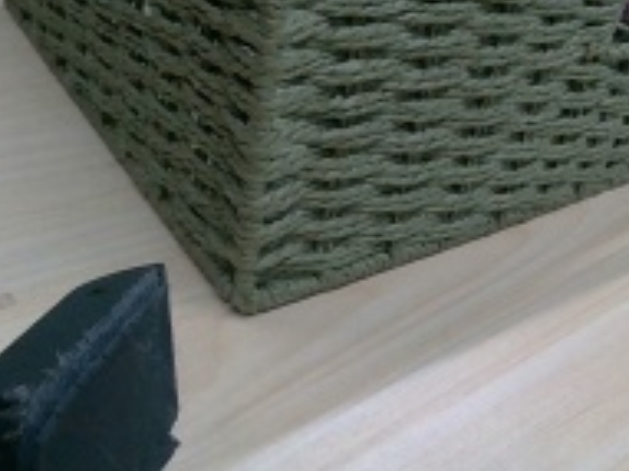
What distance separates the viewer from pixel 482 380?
22.3cm

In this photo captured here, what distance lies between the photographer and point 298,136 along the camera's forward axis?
202 millimetres

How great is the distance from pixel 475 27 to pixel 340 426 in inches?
4.96

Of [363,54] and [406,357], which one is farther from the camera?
[406,357]

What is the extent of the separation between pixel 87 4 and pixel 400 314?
0.17 m

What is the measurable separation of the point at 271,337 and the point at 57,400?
0.517 ft

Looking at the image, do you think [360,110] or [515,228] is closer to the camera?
[360,110]

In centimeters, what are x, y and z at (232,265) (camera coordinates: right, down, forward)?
(-2.5, 0.9, 22.6)

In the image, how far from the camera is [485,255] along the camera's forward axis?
275mm

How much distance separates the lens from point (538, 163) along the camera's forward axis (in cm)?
27.6

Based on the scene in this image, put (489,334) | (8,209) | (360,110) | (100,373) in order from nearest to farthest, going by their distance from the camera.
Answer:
1. (100,373)
2. (360,110)
3. (489,334)
4. (8,209)

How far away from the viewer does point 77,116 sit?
314 millimetres

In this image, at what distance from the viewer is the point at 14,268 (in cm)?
23.8

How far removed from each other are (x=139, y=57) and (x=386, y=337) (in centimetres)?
12.5

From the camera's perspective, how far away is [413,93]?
8.60 inches

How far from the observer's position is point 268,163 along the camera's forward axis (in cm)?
20.2

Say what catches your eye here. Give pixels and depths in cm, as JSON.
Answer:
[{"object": "basket", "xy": [416, 77], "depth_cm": 21.4}]

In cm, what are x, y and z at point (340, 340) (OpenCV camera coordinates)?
(0.9, 3.4, 23.0)
